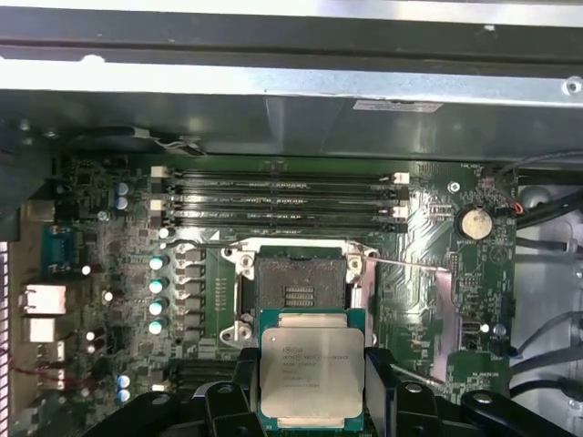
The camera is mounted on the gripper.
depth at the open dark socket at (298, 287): 23.4 cm
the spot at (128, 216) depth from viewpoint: 23.6 cm
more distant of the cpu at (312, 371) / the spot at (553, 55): the cpu at (312, 371)
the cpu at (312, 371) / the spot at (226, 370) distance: 10.5 cm
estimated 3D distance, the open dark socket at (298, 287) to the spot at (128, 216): 12.0 cm
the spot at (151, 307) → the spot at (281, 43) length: 19.3 cm
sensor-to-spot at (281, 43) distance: 8.5 cm
